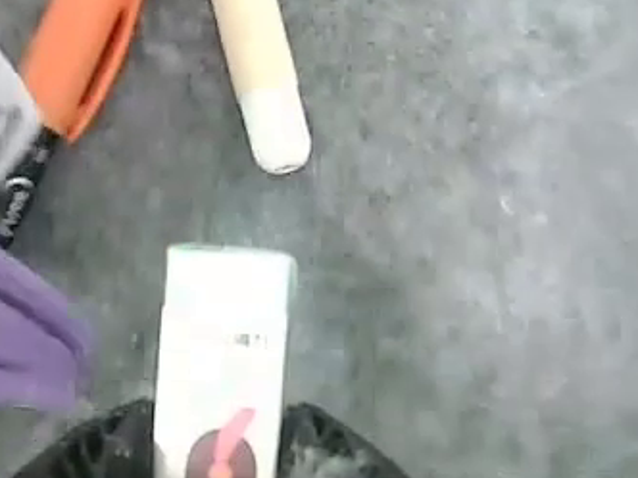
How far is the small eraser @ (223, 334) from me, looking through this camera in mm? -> 121
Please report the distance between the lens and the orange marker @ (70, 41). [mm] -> 163
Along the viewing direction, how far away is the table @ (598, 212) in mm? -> 184
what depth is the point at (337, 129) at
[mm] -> 183
